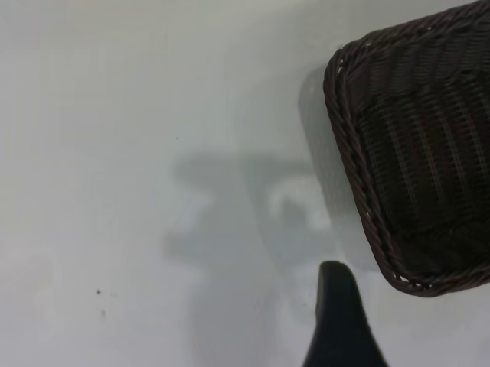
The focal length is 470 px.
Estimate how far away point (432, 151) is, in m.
0.44
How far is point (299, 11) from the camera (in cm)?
45.2
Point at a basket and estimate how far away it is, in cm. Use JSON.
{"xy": [413, 138], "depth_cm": 44.1}
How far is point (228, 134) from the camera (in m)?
0.45
